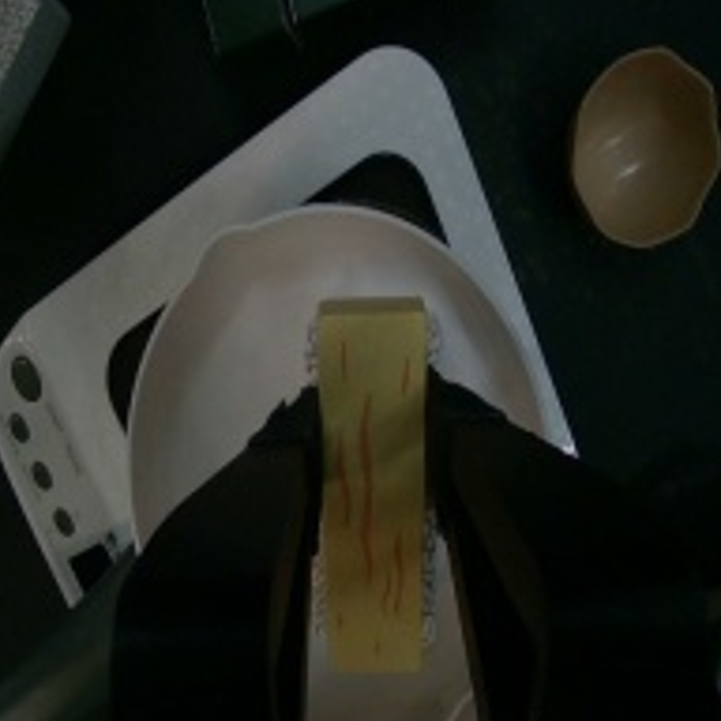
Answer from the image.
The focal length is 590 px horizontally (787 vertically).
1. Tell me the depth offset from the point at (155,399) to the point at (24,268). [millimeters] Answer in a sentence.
The point at (24,268) is 50 mm farther back.
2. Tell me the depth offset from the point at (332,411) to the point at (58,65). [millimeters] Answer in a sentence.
The point at (58,65) is 80 mm farther back.
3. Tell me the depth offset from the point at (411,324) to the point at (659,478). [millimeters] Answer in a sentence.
The point at (659,478) is 96 mm farther back.
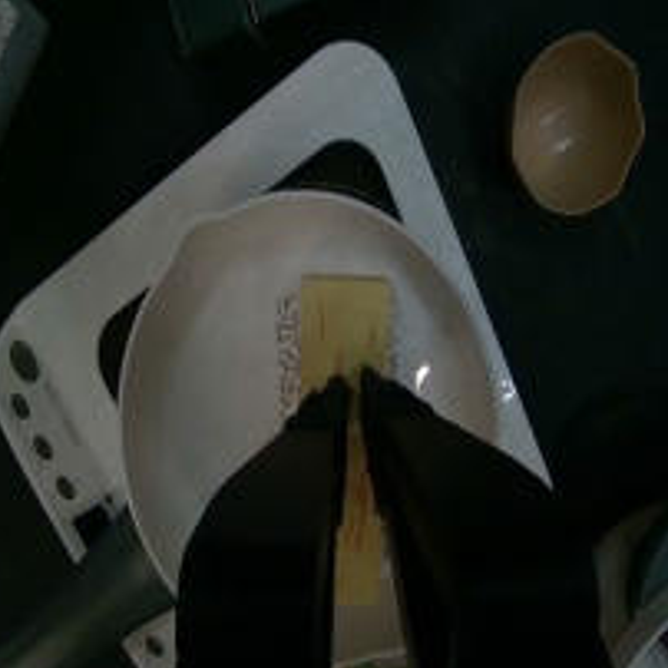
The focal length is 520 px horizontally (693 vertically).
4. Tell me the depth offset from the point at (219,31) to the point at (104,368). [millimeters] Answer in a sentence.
The point at (104,368) is 28 mm farther back.
